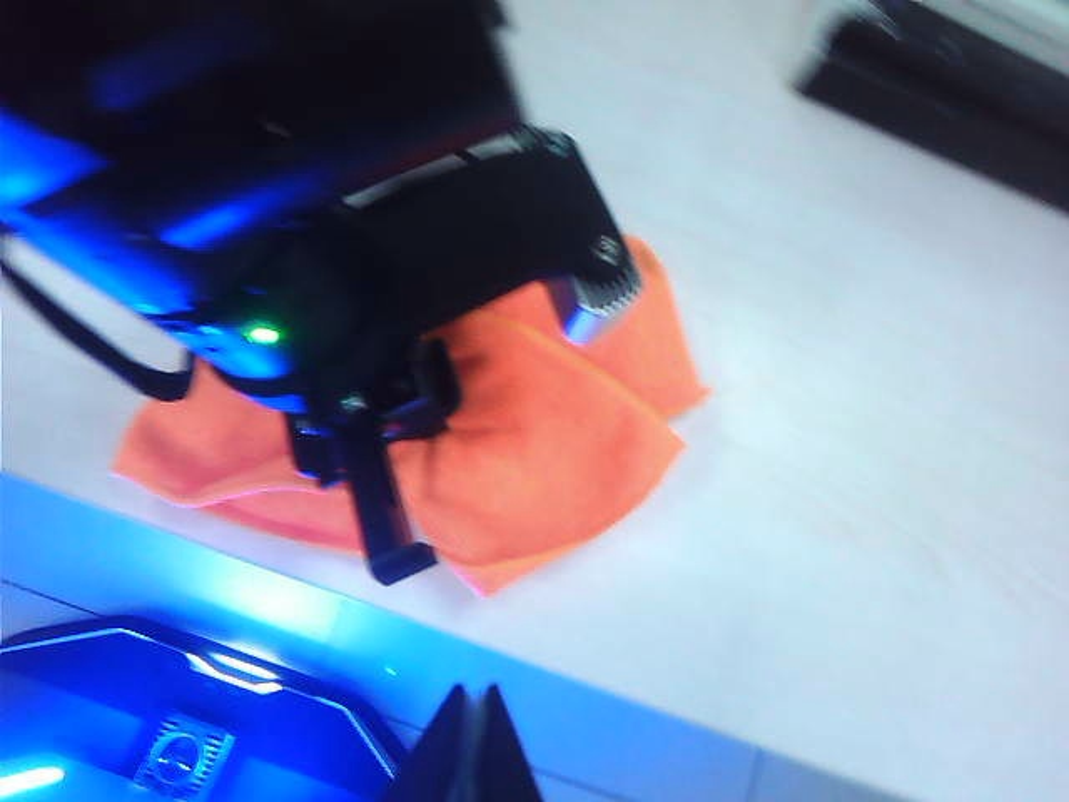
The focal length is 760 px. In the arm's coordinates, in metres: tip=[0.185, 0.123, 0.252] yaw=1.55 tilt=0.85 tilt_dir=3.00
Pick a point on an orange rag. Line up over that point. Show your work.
Orange rag: pixel (558, 441)
Spot straight below the gripper: (445, 645)
Offset right in the image ≈ 0.042 m
Offset up in the image ≈ 0.084 m
Image right, in the arm's axes = (cos(yaw), sin(yaw)) = (cos(1.55), sin(1.55)) = (0.021, 1.000)
Image up, in the arm's axes = (-sin(yaw), cos(yaw)) = (-1.000, 0.021)
Move = offset right × image right + offset up × image up = 0.042 × (0.021, 1.000) + 0.084 × (-1.000, 0.021) = (-0.083, 0.044) m
Goal = tip + move = (0.185, 0.123) + (-0.083, 0.044) = (0.102, 0.167) m
Distance to move = √((-0.083)² + 0.044²) = 0.094 m
Lined up before the move (within 0.02 m)? 0.094 ≥ 0.02, so no
